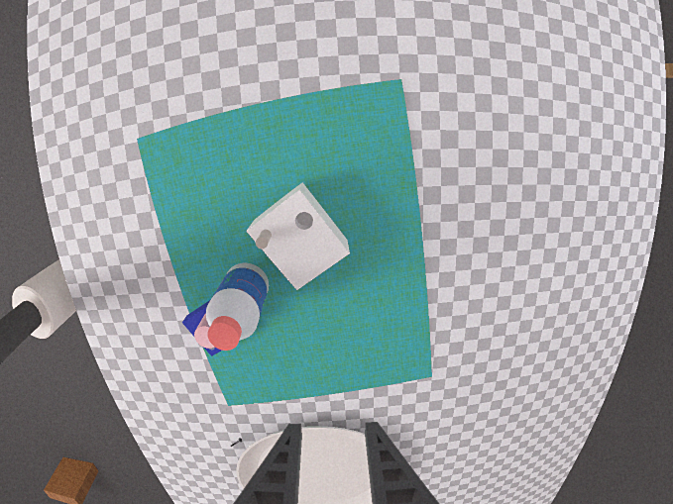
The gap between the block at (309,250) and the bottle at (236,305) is 32 mm.
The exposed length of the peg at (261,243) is 26 mm.
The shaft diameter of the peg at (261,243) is 12 mm.
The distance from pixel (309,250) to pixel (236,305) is 91 mm.
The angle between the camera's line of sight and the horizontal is 70 deg.
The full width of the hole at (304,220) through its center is 18 mm.
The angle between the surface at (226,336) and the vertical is 90 deg.
